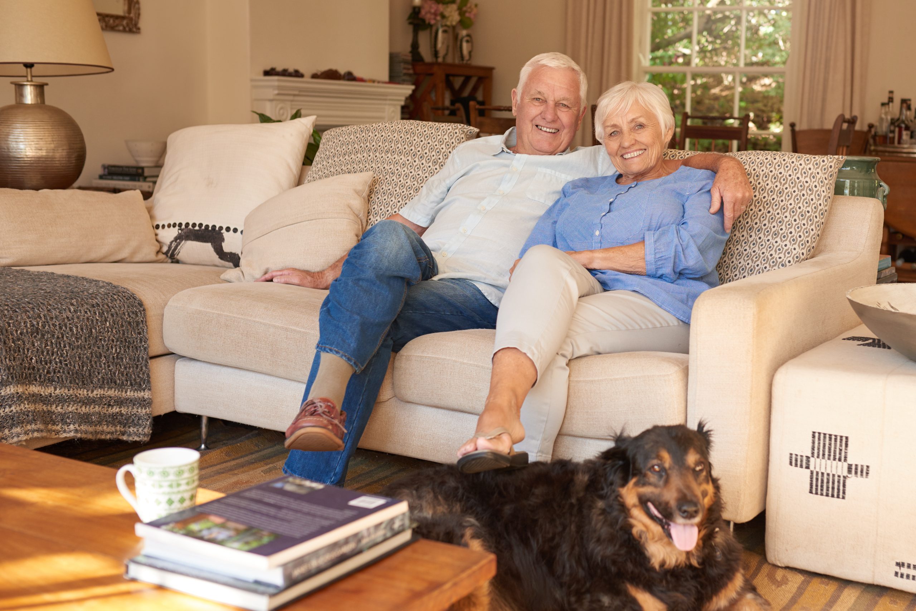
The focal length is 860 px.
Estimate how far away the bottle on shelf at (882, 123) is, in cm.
577.3
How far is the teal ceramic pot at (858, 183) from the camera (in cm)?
247.1
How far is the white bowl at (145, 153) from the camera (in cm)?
383.0
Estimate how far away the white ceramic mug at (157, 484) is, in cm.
98.5
